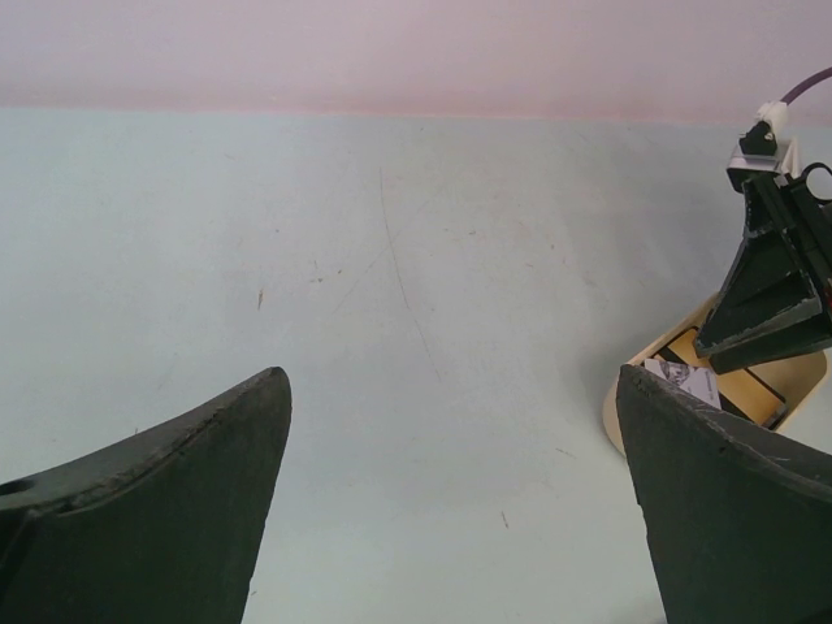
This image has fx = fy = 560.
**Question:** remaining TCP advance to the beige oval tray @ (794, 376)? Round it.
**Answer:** 16 cm

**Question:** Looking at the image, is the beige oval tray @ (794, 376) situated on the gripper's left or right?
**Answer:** right

